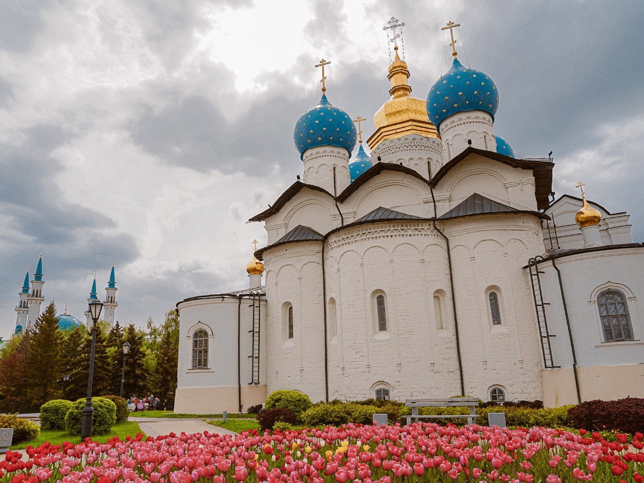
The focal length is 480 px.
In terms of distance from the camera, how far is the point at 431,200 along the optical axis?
19.1 m

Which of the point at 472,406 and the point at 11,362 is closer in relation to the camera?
the point at 472,406

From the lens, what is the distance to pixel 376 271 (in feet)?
55.9

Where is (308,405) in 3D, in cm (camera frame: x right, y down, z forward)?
(-41, 503, 1484)

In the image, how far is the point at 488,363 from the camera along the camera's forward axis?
621 inches

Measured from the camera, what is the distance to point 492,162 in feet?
62.1

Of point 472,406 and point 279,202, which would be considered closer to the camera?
point 472,406

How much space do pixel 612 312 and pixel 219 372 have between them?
1453 cm

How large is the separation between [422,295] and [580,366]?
5087 mm

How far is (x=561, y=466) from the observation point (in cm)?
424

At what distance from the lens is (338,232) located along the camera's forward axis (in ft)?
59.6

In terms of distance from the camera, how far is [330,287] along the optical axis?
18.3 metres

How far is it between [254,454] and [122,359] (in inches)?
1093

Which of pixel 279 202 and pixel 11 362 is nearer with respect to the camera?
pixel 279 202

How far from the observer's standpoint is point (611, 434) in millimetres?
8759

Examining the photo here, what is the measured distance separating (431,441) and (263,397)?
16.3 meters

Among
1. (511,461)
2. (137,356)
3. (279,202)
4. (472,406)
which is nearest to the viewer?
(511,461)

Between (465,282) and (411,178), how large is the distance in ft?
16.6

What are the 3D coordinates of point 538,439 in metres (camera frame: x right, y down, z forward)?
(2.15, 1.96, 4.85)

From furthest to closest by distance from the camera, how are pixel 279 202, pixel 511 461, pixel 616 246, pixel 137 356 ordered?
pixel 137 356, pixel 279 202, pixel 616 246, pixel 511 461

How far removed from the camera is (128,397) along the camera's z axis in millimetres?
29915

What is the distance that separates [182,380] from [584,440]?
18445 millimetres

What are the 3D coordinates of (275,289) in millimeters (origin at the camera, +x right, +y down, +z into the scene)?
(-1901, 1993, 19914)
